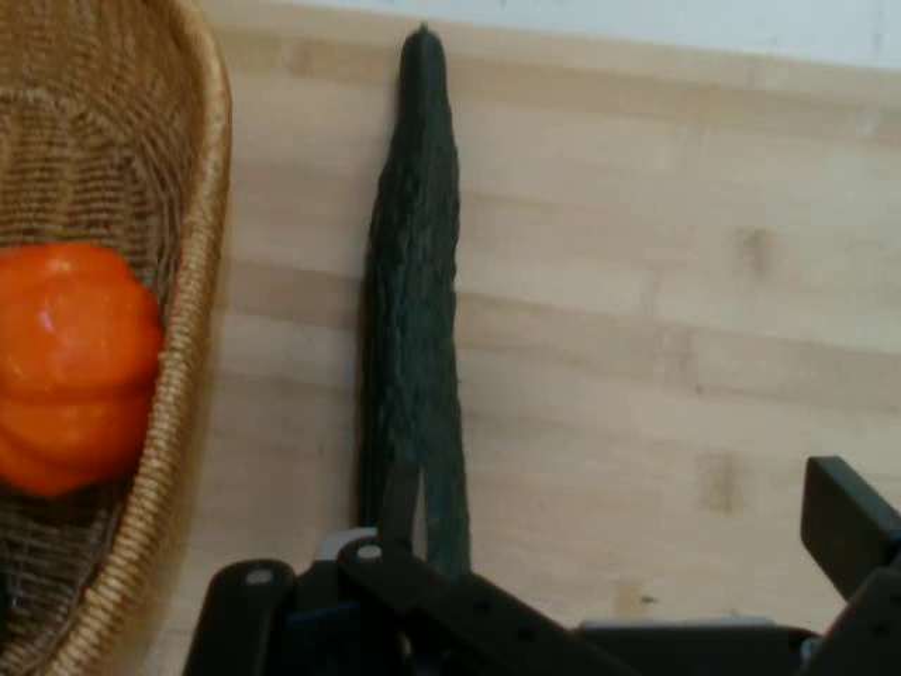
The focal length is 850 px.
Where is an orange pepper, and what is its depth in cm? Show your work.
Pixel: (79, 323)
Endpoints: (81, 244), (81, 486)
Size in pixels = 486 − 244 = 242 px
Physical size ≈ 7.6 cm
Depth = focal length × physical size / size in pixels = 850 × 7.6 / 242 = 26.7 cm
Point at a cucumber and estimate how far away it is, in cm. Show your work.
Pixel: (408, 393)
Endpoints: (364, 302), (456, 300)
Size in pixels = √((456 − 364)² + (302 − 300)²) = 92 px
Physical size ≈ 3.3 cm
Depth = focal length × physical size / size in pixels = 850 × 3.3 / 92 = 30.5 cm
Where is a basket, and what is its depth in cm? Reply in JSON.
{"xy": [117, 104], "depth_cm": 36.8}
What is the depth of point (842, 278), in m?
0.336
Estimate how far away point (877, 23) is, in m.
0.392
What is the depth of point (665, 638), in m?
0.107
